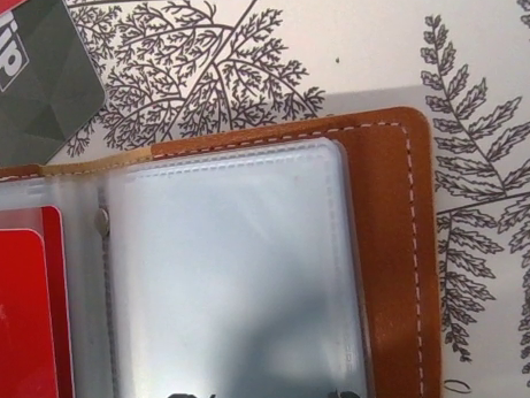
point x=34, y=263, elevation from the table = 1.7 cm
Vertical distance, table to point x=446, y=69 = 0.0 cm
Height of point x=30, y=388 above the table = 2.0 cm
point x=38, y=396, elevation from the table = 1.8 cm
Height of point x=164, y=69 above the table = 0.0 cm
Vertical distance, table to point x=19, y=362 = 2.2 cm
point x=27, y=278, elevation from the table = 1.9 cm
